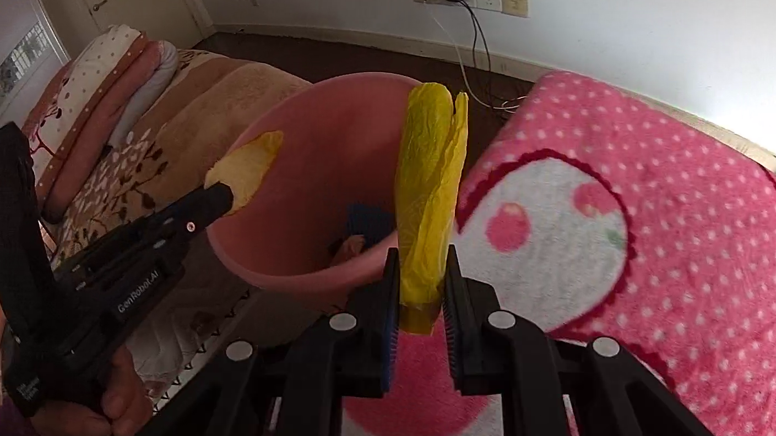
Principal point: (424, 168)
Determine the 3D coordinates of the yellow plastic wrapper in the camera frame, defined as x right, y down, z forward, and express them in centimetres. (0.3, 0.4, 11.3)
